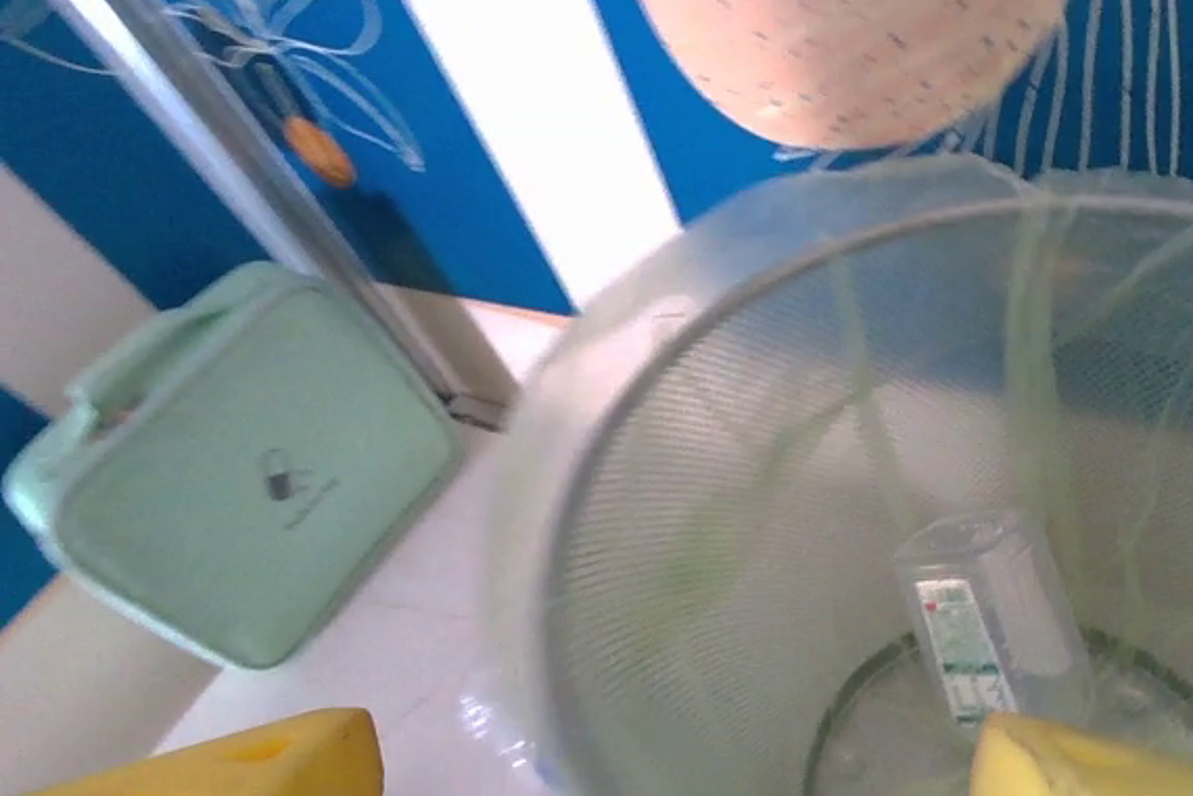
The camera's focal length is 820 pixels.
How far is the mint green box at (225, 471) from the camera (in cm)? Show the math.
Real span ≈ 25.7 cm
Edge pixels: (113, 602), (363, 313)
Span in pixels = √((363 − 113)² + (602 − 313)²) = 382 px
Depth = focal length × real span ÷ span in pixels = 820 × 25.7 ÷ 382 = 55.2 cm
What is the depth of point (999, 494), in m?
0.383
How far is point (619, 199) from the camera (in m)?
0.462
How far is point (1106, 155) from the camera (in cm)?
29.5
